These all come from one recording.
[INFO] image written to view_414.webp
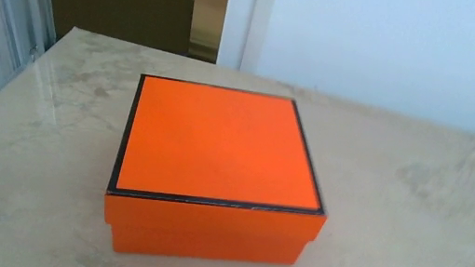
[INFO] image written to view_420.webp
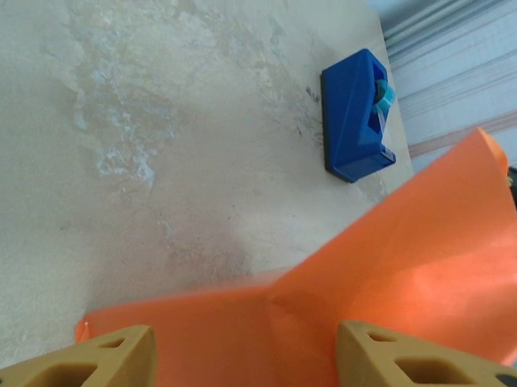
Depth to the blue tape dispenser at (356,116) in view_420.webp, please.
0.415 m
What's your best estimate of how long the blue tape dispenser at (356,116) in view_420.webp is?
0.157 m
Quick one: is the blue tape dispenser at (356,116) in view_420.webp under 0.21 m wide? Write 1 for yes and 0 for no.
1
